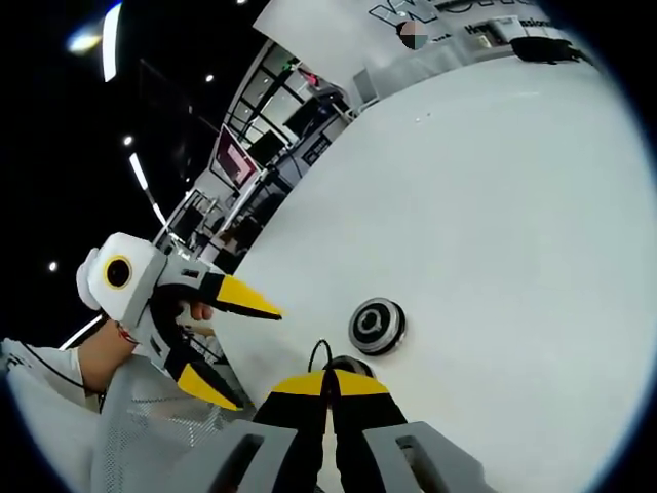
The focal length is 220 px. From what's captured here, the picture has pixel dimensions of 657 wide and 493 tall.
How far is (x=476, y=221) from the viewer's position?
155 mm

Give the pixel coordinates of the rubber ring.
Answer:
[315, 354]

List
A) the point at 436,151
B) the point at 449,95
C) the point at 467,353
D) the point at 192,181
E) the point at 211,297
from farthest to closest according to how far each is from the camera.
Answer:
the point at 192,181
the point at 449,95
the point at 436,151
the point at 211,297
the point at 467,353

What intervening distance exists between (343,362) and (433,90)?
74.0cm

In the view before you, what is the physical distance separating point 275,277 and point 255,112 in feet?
13.099

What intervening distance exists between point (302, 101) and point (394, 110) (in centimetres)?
298.6

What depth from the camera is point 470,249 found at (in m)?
0.147

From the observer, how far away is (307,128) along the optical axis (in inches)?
80.81

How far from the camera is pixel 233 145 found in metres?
0.624

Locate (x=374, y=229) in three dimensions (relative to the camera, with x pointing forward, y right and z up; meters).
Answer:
(0.250, 0.052, 0.039)

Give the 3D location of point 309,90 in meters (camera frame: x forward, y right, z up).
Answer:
(1.796, -0.225, 1.859)

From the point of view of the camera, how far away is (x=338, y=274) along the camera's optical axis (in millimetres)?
247

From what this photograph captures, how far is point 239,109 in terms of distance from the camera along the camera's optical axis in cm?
297.4

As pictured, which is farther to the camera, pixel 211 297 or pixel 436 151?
pixel 436 151

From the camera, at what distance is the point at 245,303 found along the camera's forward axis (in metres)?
0.133

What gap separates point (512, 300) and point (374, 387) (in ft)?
0.346

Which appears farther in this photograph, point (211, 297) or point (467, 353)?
point (211, 297)

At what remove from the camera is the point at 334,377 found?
95 mm
